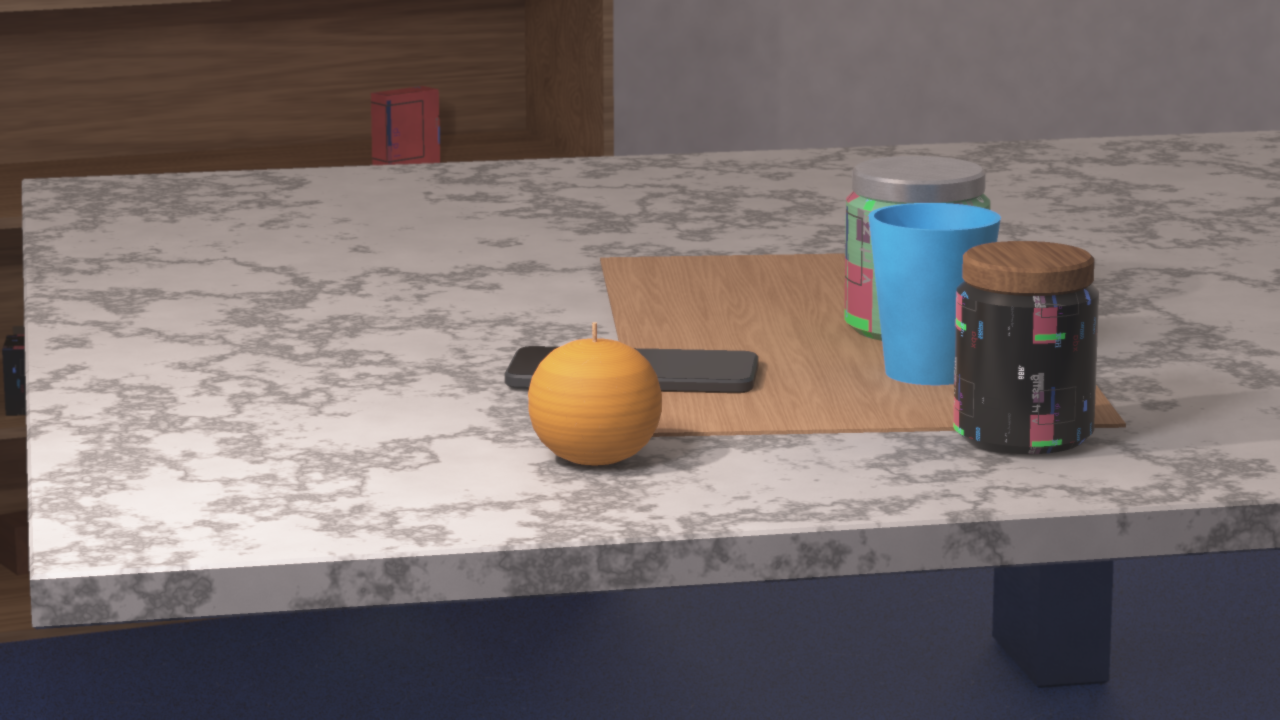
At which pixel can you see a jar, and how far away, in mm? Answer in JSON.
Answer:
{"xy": [1026, 347], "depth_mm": 1687}

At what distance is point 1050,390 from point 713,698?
5.095 feet

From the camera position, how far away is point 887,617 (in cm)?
344.1

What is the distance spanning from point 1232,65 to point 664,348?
386.5cm

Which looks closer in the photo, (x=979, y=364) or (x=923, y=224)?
(x=979, y=364)

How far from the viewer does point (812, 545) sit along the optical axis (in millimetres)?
1593

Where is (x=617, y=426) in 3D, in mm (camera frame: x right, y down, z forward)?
(-12, 35, 1666)

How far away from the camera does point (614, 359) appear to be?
167.3cm

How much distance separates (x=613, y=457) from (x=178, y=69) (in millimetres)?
1995

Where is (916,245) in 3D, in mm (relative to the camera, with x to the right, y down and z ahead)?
(157, -65, 1815)

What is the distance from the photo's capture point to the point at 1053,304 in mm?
1683

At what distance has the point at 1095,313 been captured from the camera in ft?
5.594

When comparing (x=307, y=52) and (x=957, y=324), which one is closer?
(x=957, y=324)

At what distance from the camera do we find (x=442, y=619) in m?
3.438

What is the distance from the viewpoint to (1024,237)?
7.324 ft

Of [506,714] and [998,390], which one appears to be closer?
[998,390]

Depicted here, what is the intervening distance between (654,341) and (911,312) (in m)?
0.185

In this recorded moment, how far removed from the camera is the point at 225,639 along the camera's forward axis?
11.082 feet
